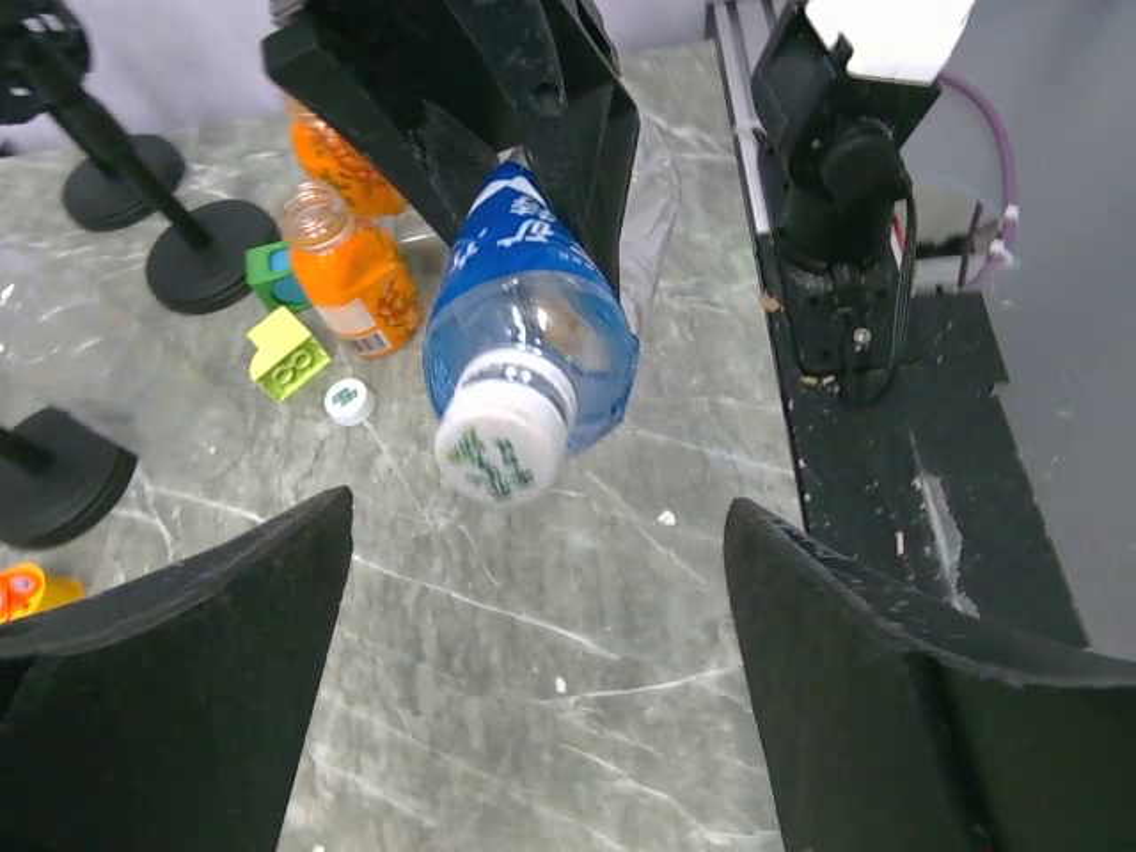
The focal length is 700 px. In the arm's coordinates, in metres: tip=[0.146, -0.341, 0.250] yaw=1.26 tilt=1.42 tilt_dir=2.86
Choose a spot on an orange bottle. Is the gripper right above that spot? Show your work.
Orange bottle: at (325, 155)
Spot straight below the gripper: (642, 701)
Error right in the picture ~ -0.198 m
Error up in the picture ~ 0.346 m
Picture right, in the arm's axes = (cos(yaw), sin(yaw)) = (cos(1.26), sin(1.26)) = (0.306, 0.952)
Picture up, in the arm's axes = (-sin(yaw), cos(yaw)) = (-0.952, 0.306)
Move = error right * picture right + error up * picture up = -0.198 * (0.306, 0.952) + 0.346 * (-0.952, 0.306) = (-0.390, -0.083) m
Target = tip + move = (0.146, -0.341) + (-0.390, -0.083) = (-0.244, -0.424) m
Distance to move = sqrt((-0.390)**2 + (-0.083)**2) = 0.399 m
Lined up (within 0.02 m)? 0.399 >= 0.02, so no
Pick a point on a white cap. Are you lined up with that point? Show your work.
White cap: at (348, 403)
Spot straight below the gripper: (642, 701)
Error right in the picture ~ -0.182 m
Error up in the picture ~ 0.181 m
Picture right, in the arm's axes = (cos(yaw), sin(yaw)) = (cos(1.26), sin(1.26)) = (0.306, 0.952)
Picture up, in the arm's axes = (-sin(yaw), cos(yaw)) = (-0.952, 0.306)
Move = error right * picture right + error up * picture up = -0.182 * (0.306, 0.952) + 0.181 * (-0.952, 0.306) = (-0.228, -0.118) m
Target = tip + move = (0.146, -0.341) + (-0.228, -0.118) = (-0.082, -0.459) m
Distance to move = sqrt((-0.228)**2 + (-0.118)**2) = 0.257 m
Lined up (within 0.02 m)? 0.257 >= 0.02, so no
